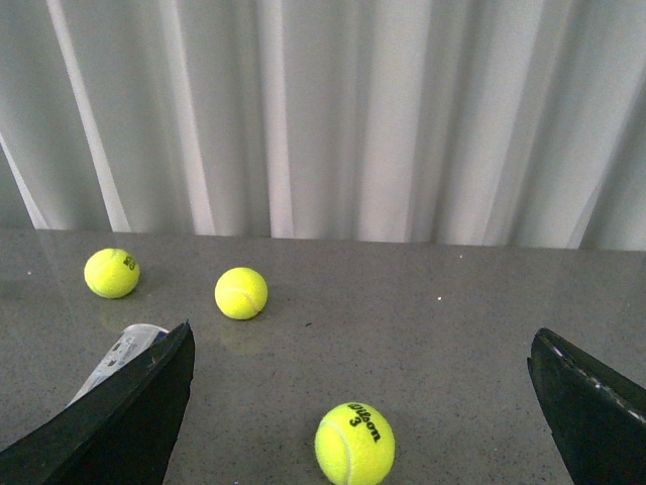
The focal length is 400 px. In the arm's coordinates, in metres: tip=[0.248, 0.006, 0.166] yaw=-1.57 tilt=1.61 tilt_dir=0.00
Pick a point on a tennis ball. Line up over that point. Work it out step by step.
Tennis ball: pixel (355, 443)
Spot straight below the gripper: below the picture
Offset right in the picture ≈ 0.014 m
Offset up in the picture ≈ 0.130 m
Picture right, in the arm's axes = (cos(yaw), sin(yaw)) = (cos(-1.57), sin(-1.57)) = (0.001, -1.000)
Picture up, in the arm's axes = (-sin(yaw), cos(yaw)) = (1.000, 0.001)
Move = offset right · picture right + offset up · picture up = 0.014 · (0.001, -1.000) + 0.130 · (1.000, 0.001) = (0.130, -0.014) m
New position = tip + move = (0.248, 0.006) + (0.130, -0.014) = (0.378, -0.008) m
Distance to move = √(0.130² + (-0.014)²) = 0.131 m
Already lined up (within 0.02 m)? 0.131 ≥ 0.02, so no
